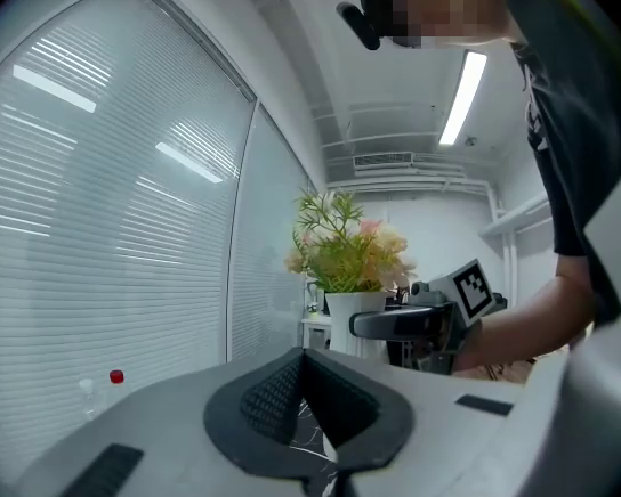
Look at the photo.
Tell me if the flowers located at <347, 253> is beyond 0.07 meters from the camera. If something is missing from the image, reply "absent".
Yes.
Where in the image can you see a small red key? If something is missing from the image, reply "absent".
absent
Identify whichever of the spot at <368, 335> and the spot at <335, 171> lies farther from the camera.
The spot at <335, 171>.
